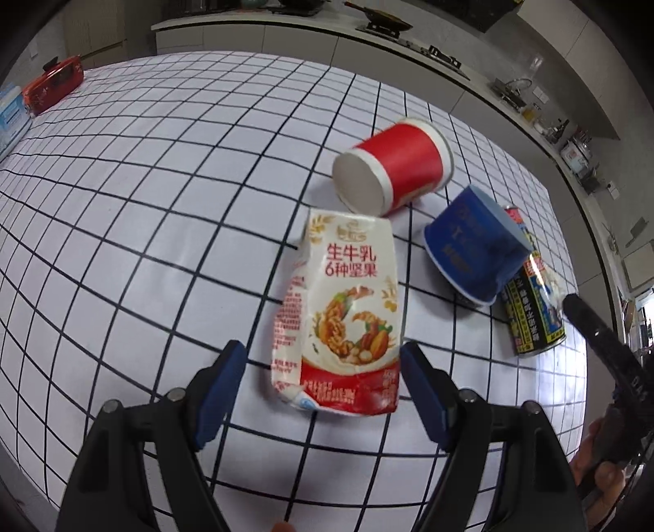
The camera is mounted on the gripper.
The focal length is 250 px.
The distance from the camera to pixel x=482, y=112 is 102 centimetres.
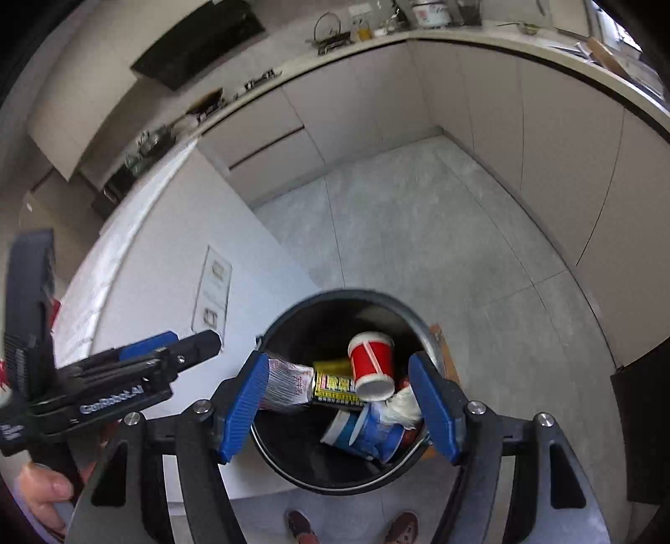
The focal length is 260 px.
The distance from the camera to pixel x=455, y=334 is 87 centimetres.
